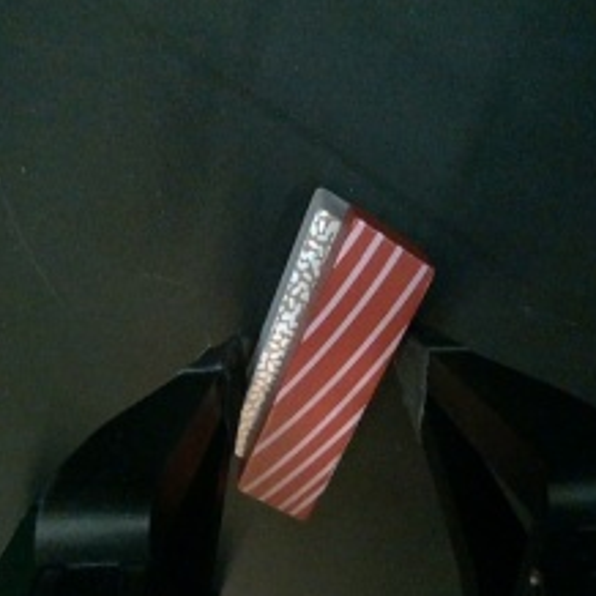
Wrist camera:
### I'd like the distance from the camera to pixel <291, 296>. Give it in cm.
Close to 11.5 centimeters.

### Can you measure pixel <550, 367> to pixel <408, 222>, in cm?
They're about 6.2 centimeters apart.

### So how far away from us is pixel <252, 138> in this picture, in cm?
Estimated at 12.0 centimeters.

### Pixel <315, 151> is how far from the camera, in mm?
Around 120 millimeters.

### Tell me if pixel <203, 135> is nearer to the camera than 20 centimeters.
Yes.

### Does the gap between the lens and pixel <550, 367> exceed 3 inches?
Yes.

